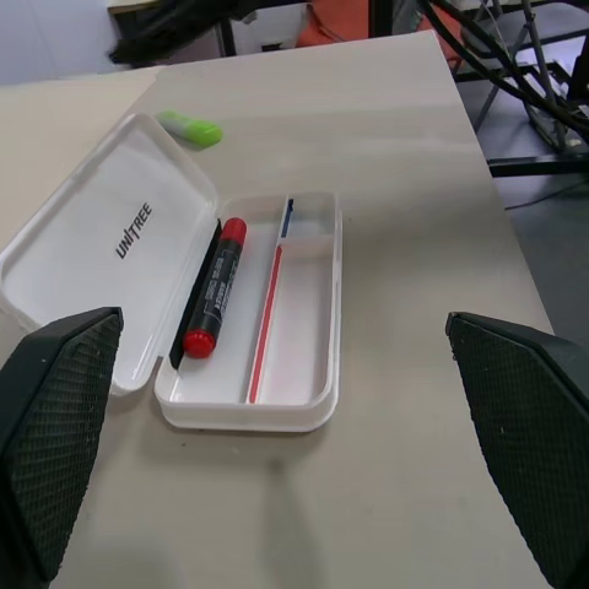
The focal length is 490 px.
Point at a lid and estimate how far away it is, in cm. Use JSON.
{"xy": [122, 236], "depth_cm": 25.5}
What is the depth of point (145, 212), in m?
0.28
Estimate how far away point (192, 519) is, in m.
0.20
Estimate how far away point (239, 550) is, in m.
0.18
